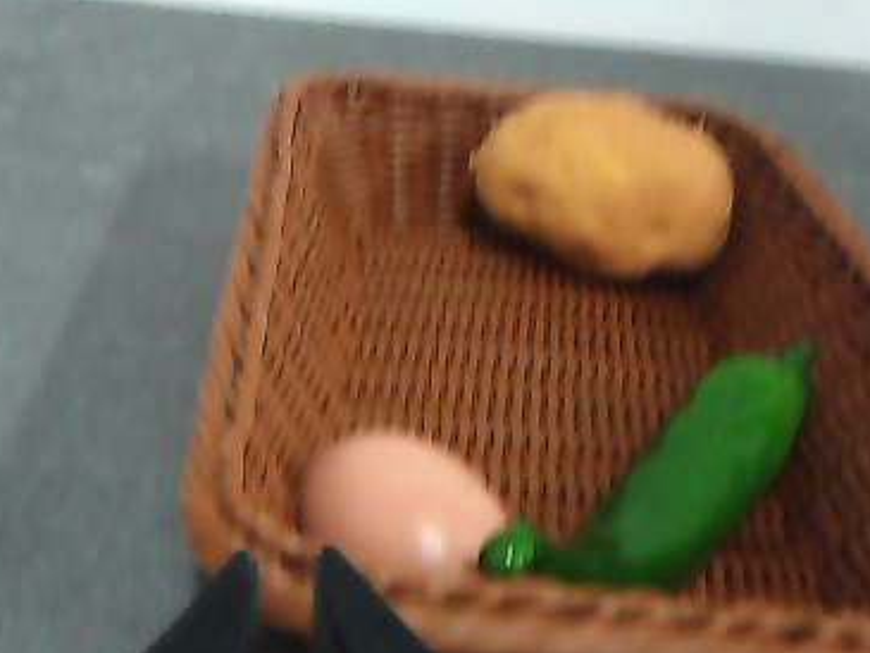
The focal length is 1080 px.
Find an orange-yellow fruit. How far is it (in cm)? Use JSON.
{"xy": [606, 182], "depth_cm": 37.7}
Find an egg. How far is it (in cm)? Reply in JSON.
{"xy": [396, 508], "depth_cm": 24.4}
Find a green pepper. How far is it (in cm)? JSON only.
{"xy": [687, 477], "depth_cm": 27.3}
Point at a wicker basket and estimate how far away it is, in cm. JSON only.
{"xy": [392, 308], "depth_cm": 38.9}
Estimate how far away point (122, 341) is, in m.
0.372
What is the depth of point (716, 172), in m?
0.389
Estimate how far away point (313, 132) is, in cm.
41.3
